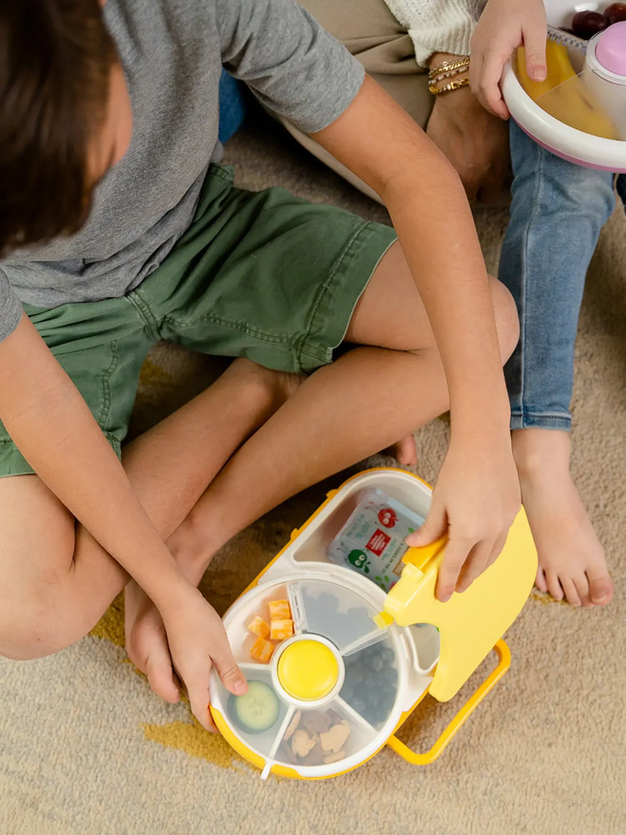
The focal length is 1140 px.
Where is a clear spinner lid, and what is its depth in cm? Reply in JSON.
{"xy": [312, 674], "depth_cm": 93.3}
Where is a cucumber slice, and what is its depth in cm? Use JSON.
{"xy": [255, 708], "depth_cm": 93.5}
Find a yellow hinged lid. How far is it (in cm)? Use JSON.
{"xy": [465, 608], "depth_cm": 92.7}
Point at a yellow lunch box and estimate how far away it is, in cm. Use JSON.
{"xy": [360, 643], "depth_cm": 95.3}
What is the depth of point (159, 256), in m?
0.953
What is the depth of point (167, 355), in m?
1.135
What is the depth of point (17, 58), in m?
0.635
